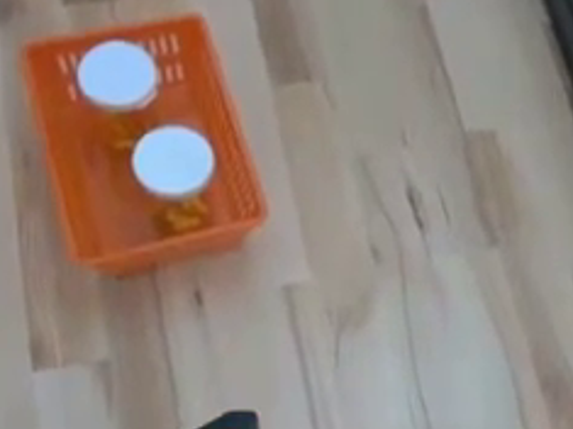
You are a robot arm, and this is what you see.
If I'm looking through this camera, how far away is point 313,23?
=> 60.5 centimeters
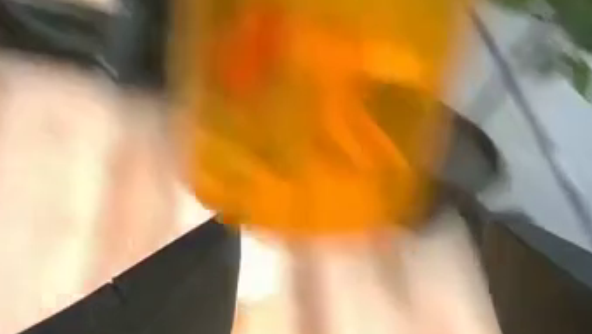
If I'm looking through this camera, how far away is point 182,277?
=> 7.7 centimeters
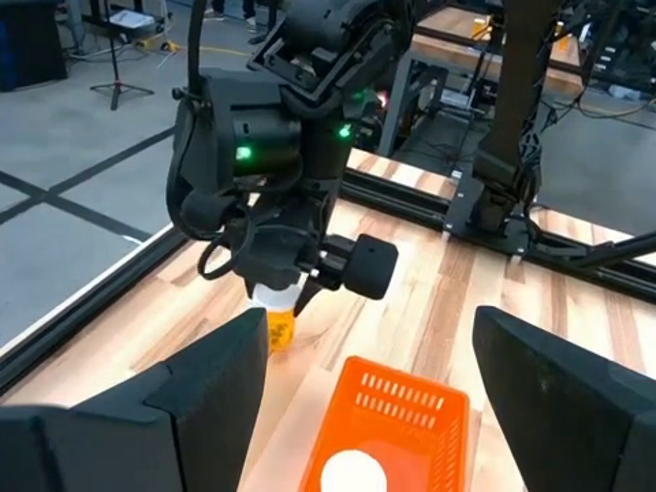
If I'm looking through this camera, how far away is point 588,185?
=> 268.3 centimeters
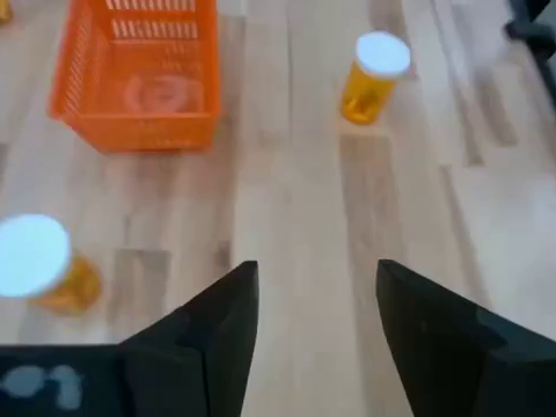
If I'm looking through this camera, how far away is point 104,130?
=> 26.3 centimeters
